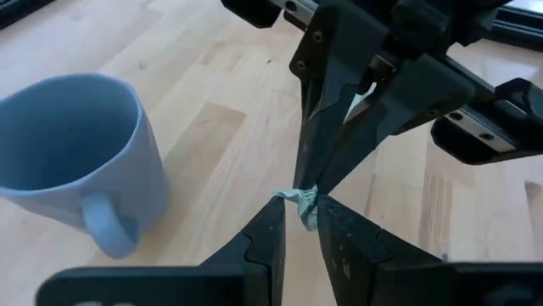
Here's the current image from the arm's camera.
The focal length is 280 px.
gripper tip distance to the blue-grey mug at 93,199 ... 4.3in
